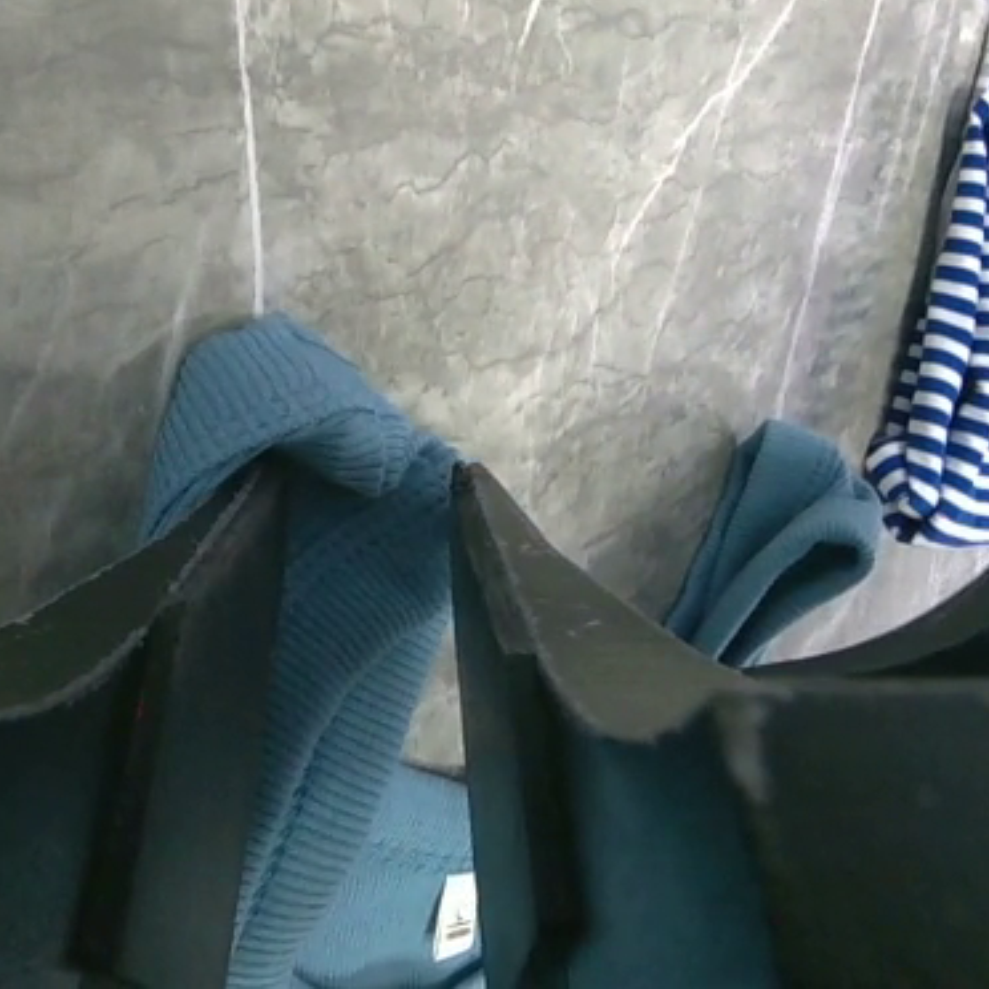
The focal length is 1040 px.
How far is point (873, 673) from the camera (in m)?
0.191
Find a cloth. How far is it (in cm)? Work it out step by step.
Pixel: (796, 525)
Edge pixels: (711, 523), (853, 583)
Span in the image = sqrt((853 - 711)**2 + (583 - 523)**2) = 154 px
Physical span ~ 3.7 cm
Distance from the camera = focal length * physical span / span in the image = 1040 * 3.7 / 154 = 25.0 cm
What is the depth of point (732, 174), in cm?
24.7
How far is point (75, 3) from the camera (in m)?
0.120
